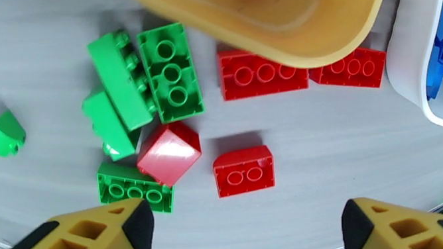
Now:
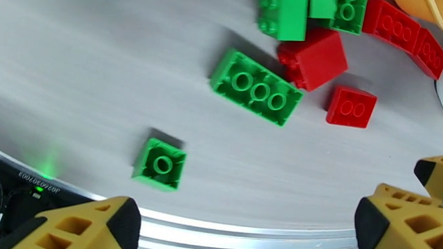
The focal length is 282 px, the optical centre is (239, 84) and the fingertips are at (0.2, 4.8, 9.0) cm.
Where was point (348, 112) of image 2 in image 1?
[240, 181]
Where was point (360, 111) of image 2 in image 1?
[257, 174]
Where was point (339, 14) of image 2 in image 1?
[169, 104]
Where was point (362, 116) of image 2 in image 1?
[263, 177]
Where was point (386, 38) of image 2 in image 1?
[250, 93]
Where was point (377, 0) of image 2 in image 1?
[217, 58]
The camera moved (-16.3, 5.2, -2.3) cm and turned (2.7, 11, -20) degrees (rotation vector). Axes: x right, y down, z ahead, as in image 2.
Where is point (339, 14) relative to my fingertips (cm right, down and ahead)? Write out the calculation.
In image 1: (169, 104)
Lens distortion: small
Corrected for the turn = (169, 104) rotated by (-2.7, -11, 20) degrees = (103, 82)
Shift in x = 103 - 339 = -236 px
Pixels from centre = 103 - 239 = -136 px
Depth = (focal length · move right - pixels from centre · move ahead) / shift = (282 · (-16.3) - (-136) · (-2.3)) / (-236) = (-4596.6 - 312.8) / (-236) = -4909.4 / (-236) = 20.8 cm
Right of the camera ≈ 8.0 cm
Down from the camera ≈ -5.5 cm
From the fingertips = (right, down, depth) - fingertips = (8.0, -5.5, 20.8) - (0.2, 4.8, 9.0) = (7.8, -10.3, 11.8) cm
Is that point where the fingertips would close? no
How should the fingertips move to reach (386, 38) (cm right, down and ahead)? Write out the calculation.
In image 1: (250, 93)
Lens distortion: too large to triangulate
Depth by eye ≈ 22.1 cm
Right of the camera ≈ 13.1 cm
Down from the camera ≈ -4.0 cm
From the fingertips = (right, down, depth) - fingertips = (13.1, -4.0, 22.1) - (0.2, 4.8, 9.0) = (12.9, -8.8, 13.1) cm
Is that point where the fingertips would close? no
